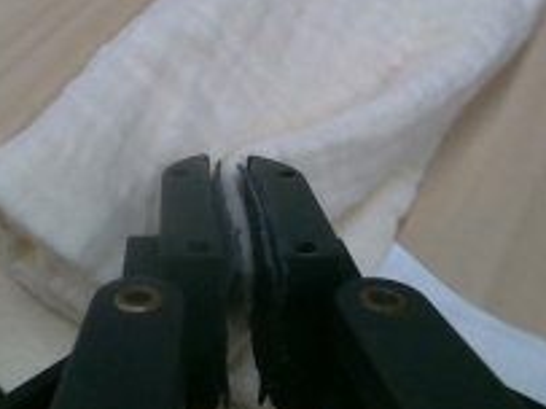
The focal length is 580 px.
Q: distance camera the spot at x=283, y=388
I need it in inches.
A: Looking through the camera, the spot at x=283, y=388 is about 3.2 inches away.
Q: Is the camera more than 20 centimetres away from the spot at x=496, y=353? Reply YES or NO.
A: NO
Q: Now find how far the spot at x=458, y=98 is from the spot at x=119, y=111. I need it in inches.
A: Measured point to point, the spot at x=119, y=111 and the spot at x=458, y=98 are 3.1 inches apart.
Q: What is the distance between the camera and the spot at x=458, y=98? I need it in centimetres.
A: The distance from the camera to the spot at x=458, y=98 is 14.2 centimetres.
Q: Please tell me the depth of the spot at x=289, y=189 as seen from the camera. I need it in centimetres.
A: Looking through the camera, the spot at x=289, y=189 is about 9.3 centimetres away.
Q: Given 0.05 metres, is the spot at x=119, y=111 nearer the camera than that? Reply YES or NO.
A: NO
